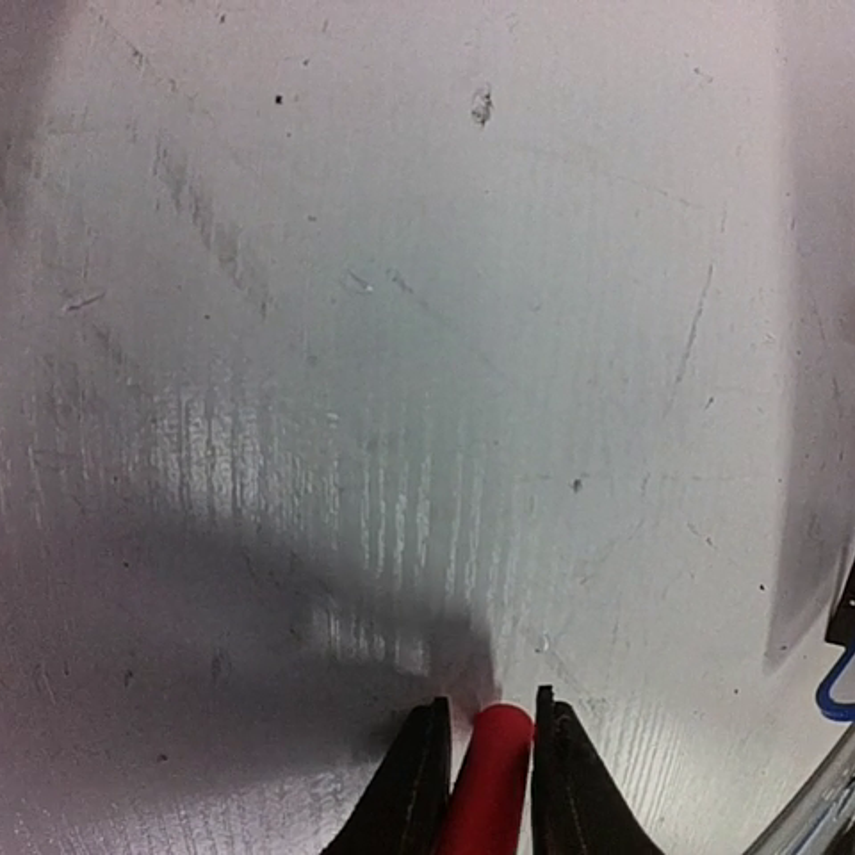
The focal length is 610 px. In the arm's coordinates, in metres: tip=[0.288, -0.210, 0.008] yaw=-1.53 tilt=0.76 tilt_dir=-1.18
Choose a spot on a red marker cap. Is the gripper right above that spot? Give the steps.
Red marker cap: at (488, 786)
Where the gripper would land: (500, 723)
Error right in the picture ≈ -0.010 m
Error up in the picture ≈ -0.003 m
Picture right, in the arm's axes = (cos(yaw), sin(yaw)) = (cos(-1.53), sin(-1.53)) = (0.041, -0.999)
Picture up, in the arm's axes = (-sin(yaw), cos(yaw)) = (0.999, 0.041)
Move = error right × picture right + error up × picture up = -0.010 × (0.041, -0.999) + (-0.003) × (0.999, 0.041) = (-0.003, 0.010) m
Target = tip + move = (0.288, -0.210) + (-0.003, 0.010) = (0.285, -0.200) m
Distance to move = √((-0.003)² + 0.010²) = 0.010 m
Lined up (within 0.02 m)? 0.010 < 0.02, so yes
